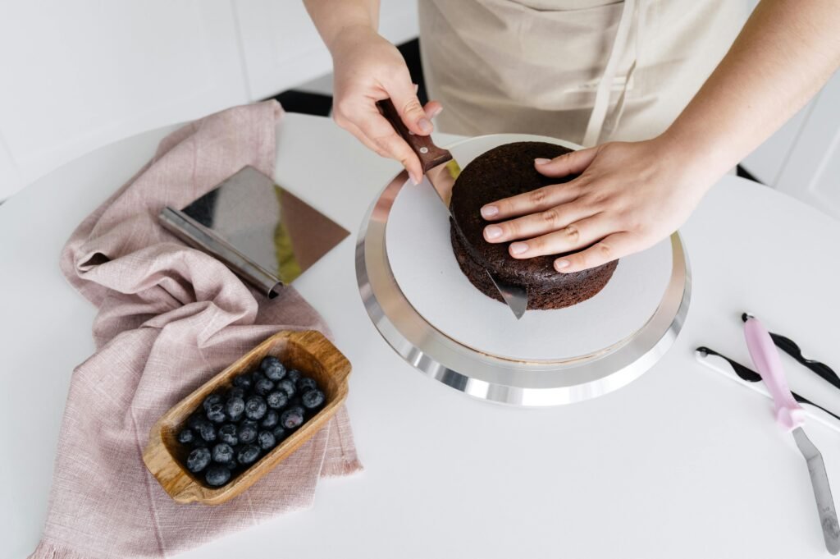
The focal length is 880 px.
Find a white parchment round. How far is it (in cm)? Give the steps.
Pixel: (491, 316)
Edges: (385, 243), (640, 326)
Size in pixels = sqrt((640 - 385)^2 + (326 - 243)^2) = 268 px
Physical size ≈ 24.1 cm
Depth = focal length * physical size / size in pixels = 880 * 24.1 / 268 = 79.1 cm
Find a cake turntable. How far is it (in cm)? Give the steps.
Pixel: (487, 327)
Edges: (356, 265), (666, 348)
Size in pixels = sqrt((666 - 356)^2 + (348 - 265)^2) = 321 px
Physical size ≈ 28.6 cm
Depth = focal length * physical size / size in pixels = 880 * 28.6 / 321 = 78.4 cm
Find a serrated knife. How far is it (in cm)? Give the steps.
Pixel: (442, 185)
Edges: (390, 99), (522, 313)
Size in pixels = sqrt((522 - 390)^2 + (313 - 99)^2) = 251 px
Physical size ≈ 24.3 cm
Depth = focal length * physical size / size in pixels = 880 * 24.3 / 251 = 85.2 cm
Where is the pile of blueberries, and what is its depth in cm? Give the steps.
Pixel: (248, 419)
Edges: (185, 465), (310, 378)
Size in pixels = sqrt((310 - 185)^2 + (465 - 378)^2) = 152 px
Physical size ≈ 12.7 cm
Depth = focal length * physical size / size in pixels = 880 * 12.7 / 152 = 73.5 cm
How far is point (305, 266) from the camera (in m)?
0.896
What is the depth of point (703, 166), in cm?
76.7
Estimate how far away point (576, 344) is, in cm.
76.0
